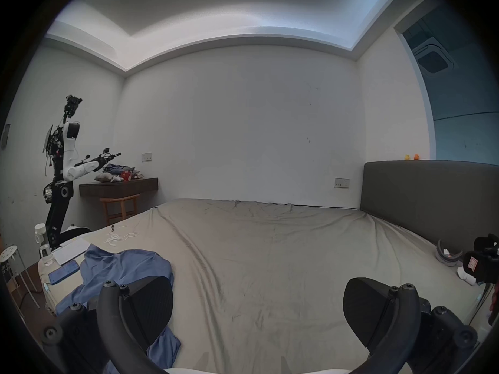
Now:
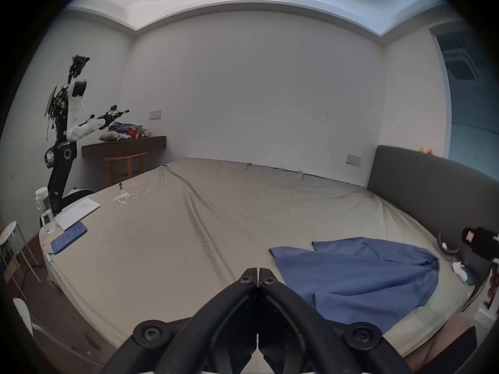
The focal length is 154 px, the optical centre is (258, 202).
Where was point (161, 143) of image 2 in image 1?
[154, 184]
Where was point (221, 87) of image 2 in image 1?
[205, 128]
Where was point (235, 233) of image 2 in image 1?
[209, 276]
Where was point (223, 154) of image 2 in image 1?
[212, 193]
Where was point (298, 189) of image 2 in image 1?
[283, 224]
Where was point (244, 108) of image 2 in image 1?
[228, 147]
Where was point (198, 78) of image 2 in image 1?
[183, 120]
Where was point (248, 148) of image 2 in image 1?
[236, 186]
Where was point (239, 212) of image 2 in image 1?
[218, 254]
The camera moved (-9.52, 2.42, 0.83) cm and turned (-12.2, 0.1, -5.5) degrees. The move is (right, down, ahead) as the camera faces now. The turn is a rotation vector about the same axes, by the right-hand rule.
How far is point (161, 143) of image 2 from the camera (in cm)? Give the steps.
Same point in image 1: (154, 184)
Lens distortion: too large to triangulate
Depth by eye ≈ 132.9 cm
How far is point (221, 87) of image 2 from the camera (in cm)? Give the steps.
Same point in image 1: (205, 128)
Lens distortion: too large to triangulate
Depth by eye ≈ 116.5 cm
